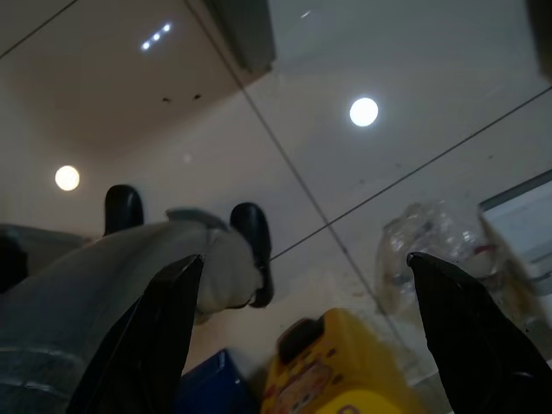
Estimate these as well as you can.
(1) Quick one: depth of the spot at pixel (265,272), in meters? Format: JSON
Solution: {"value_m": 0.630}
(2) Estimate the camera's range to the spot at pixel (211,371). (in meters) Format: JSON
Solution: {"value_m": 0.652}
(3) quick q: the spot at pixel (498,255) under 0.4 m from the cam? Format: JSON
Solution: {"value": false}
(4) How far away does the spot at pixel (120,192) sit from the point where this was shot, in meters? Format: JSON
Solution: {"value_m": 0.623}
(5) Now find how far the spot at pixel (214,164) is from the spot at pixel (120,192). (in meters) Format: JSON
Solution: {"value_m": 0.174}
